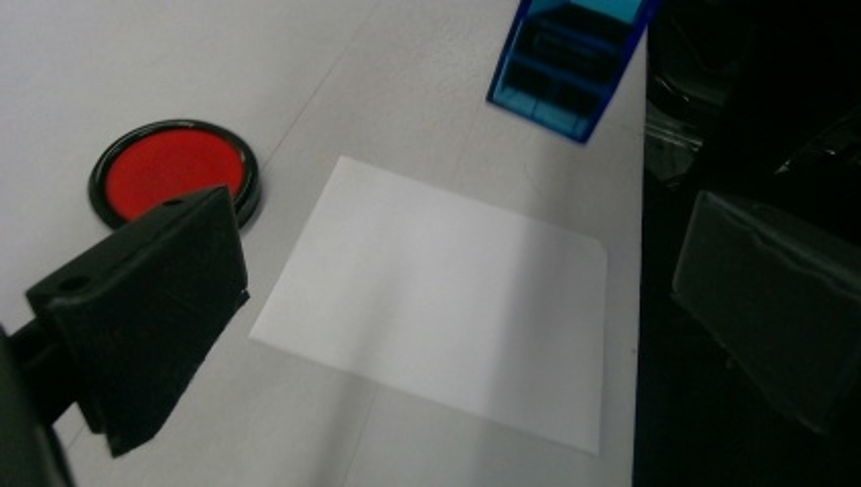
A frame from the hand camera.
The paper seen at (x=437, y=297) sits 8 inches from the camera.
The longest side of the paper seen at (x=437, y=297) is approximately 6 inches.
